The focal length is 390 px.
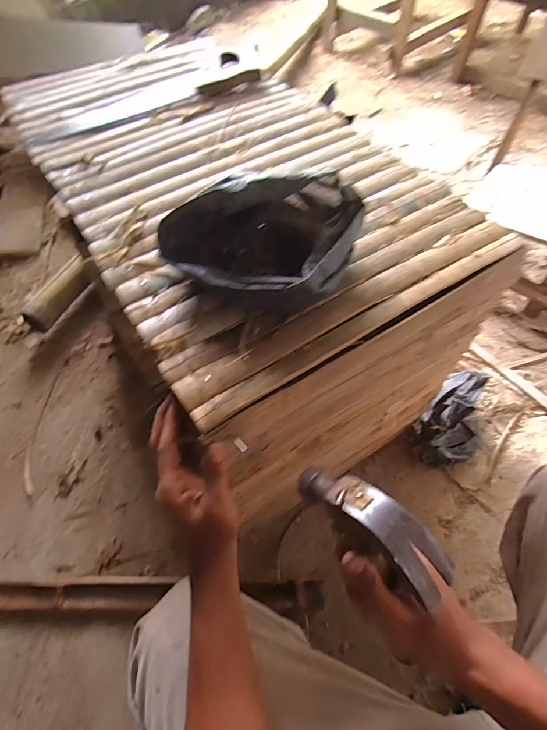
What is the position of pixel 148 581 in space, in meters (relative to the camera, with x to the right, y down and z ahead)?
(-0.217, 0.376, 0.671)

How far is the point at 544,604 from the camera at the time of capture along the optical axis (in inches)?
16.21

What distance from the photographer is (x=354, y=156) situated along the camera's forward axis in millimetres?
512

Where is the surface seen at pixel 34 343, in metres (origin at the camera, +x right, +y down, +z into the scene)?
(-0.586, -0.053, 0.944)

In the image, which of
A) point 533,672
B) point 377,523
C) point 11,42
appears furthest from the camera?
point 11,42

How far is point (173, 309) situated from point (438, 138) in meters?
1.60

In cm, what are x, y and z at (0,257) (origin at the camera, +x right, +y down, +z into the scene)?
(-77.6, -30.5, 109.6)

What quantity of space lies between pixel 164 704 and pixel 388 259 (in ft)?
1.60

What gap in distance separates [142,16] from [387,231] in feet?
7.33

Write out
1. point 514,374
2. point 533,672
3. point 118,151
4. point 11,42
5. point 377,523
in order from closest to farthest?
1. point 377,523
2. point 533,672
3. point 118,151
4. point 514,374
5. point 11,42

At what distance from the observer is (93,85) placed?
65.9 cm

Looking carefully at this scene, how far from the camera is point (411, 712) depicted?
37.3cm

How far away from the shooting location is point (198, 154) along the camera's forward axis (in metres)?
0.53

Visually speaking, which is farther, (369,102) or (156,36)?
(156,36)

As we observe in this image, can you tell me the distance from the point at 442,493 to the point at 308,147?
0.65 m

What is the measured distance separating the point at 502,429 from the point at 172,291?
733 mm

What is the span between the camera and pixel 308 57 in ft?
6.12

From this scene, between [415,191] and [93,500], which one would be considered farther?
[93,500]

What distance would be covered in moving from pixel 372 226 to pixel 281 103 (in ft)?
1.04

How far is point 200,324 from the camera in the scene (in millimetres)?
377

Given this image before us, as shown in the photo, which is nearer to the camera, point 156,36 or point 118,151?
point 118,151

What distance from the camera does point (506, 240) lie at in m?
0.42

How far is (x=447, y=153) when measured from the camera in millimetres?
1466
